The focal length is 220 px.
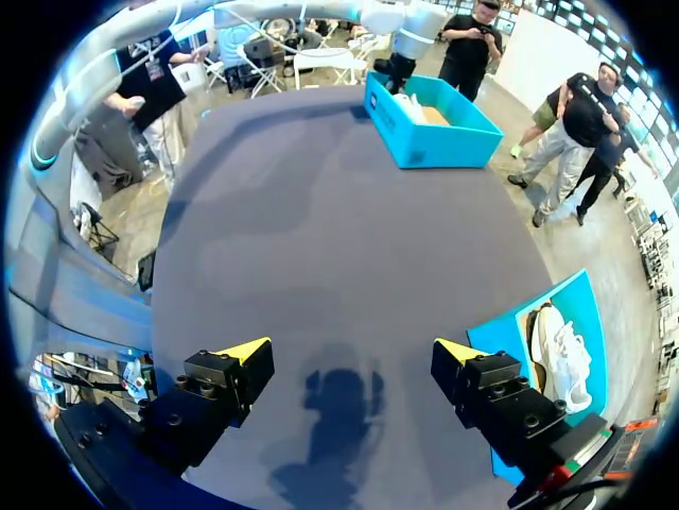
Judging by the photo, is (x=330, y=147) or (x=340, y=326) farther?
(x=330, y=147)

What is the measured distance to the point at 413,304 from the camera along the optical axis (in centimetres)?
38.9

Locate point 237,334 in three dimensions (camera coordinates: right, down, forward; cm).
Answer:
(-20.7, 13.0, 34.4)

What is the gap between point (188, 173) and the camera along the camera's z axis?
1.623ft

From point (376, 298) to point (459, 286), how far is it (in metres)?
0.174

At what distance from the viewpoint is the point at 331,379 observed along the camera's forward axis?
1.076 ft

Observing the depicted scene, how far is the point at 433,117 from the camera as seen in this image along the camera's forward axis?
65.6 centimetres

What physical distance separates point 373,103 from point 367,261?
20.01 inches

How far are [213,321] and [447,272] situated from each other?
1.516ft

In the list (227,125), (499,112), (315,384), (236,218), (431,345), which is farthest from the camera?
(499,112)

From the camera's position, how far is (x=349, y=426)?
29.5 centimetres

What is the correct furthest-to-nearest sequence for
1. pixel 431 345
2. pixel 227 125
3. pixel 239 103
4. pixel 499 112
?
pixel 499 112, pixel 239 103, pixel 227 125, pixel 431 345

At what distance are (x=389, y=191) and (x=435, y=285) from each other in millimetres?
234

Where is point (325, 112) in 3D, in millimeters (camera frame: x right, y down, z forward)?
(-96, -502, 628)

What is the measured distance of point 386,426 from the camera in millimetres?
298

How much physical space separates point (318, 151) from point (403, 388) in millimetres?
574

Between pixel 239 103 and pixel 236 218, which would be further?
pixel 239 103

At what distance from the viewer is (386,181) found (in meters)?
0.504

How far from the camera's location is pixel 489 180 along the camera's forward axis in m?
0.550

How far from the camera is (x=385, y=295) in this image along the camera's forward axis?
0.393 m

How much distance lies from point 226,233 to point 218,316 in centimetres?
17.8

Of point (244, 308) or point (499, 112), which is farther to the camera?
point (499, 112)

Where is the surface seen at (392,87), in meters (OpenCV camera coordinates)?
(0.115, -0.521, 0.516)
